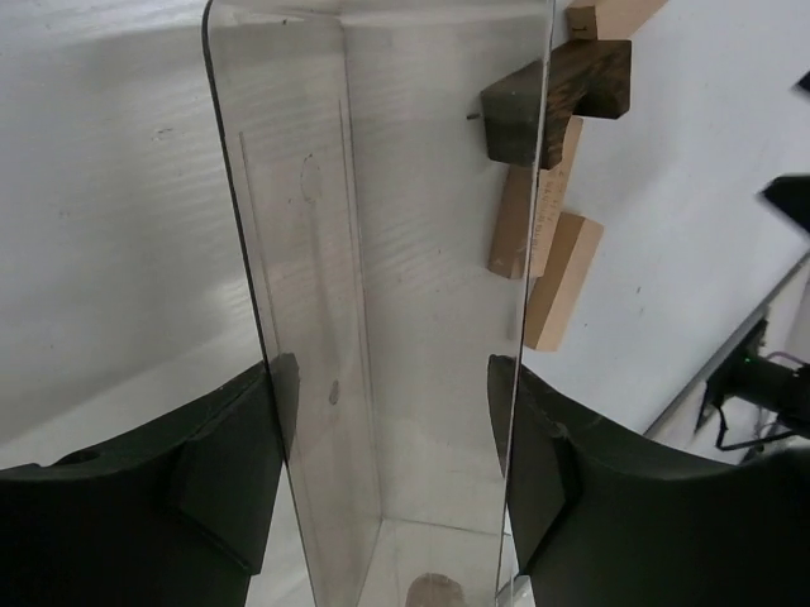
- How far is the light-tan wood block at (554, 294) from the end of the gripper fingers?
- 0.149m
